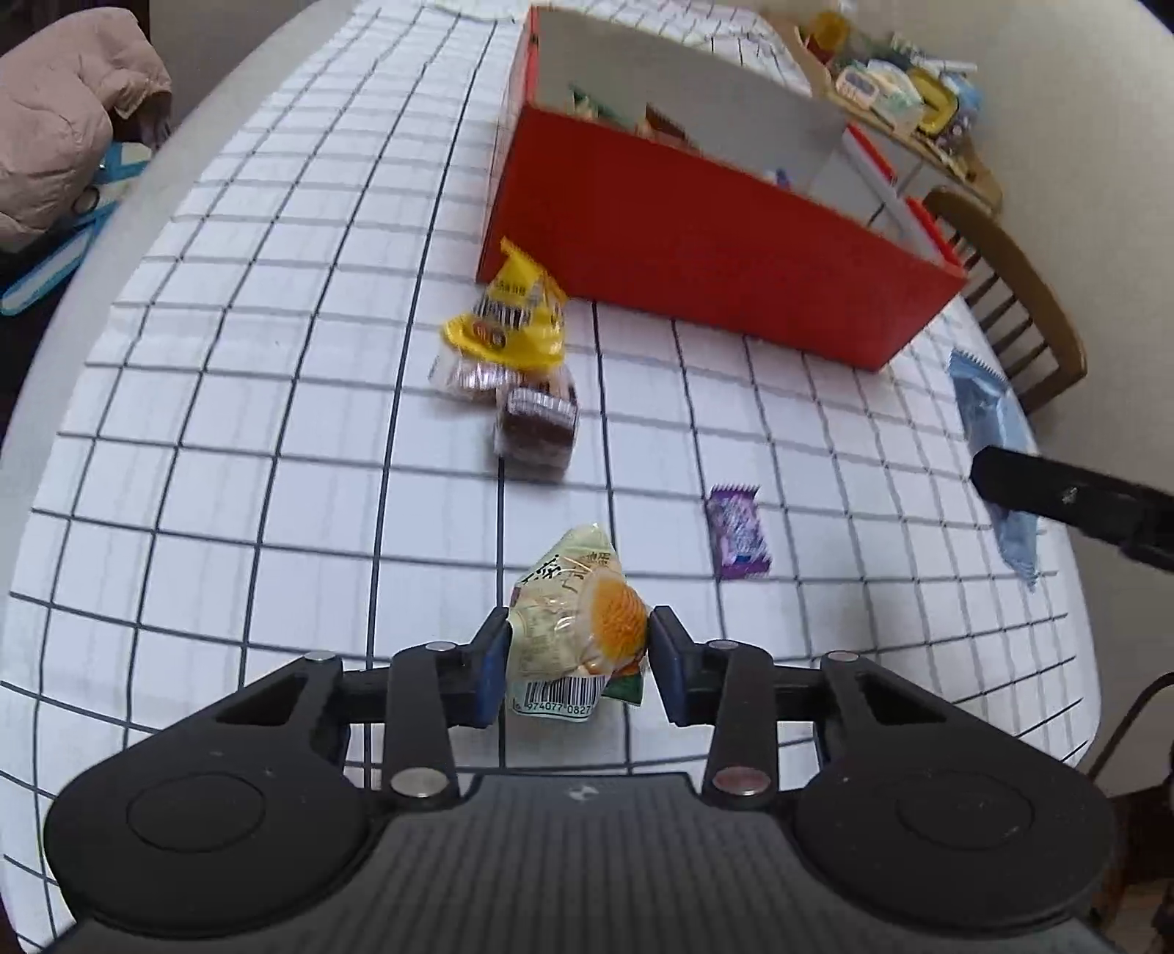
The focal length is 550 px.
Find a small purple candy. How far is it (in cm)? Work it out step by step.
Pixel: (738, 530)
Edge pixels: (730, 485), (745, 579)
Apparent span = √((745 - 730)² + (579 - 485)²) = 95 px
Physical span ≈ 4.3 cm
Distance = focal length × physical span / apparent span = 550 × 4.3 / 95 = 24.9 cm
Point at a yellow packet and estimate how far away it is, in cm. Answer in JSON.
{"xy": [514, 316], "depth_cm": 22.7}
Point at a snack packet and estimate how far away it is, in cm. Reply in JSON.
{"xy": [580, 618], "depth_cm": 13.6}
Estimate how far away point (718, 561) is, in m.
0.236
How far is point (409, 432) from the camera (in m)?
0.221
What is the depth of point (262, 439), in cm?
19.8
